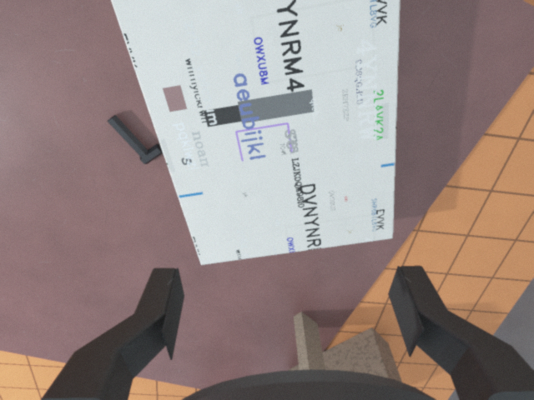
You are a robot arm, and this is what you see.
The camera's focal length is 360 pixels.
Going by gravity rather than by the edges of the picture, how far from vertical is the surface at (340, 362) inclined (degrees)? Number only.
0
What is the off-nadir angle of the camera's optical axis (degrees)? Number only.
32
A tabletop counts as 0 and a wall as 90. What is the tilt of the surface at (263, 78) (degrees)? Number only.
0
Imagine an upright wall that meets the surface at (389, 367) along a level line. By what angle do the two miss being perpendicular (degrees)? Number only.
89
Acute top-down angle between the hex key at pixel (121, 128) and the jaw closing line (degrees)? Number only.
56
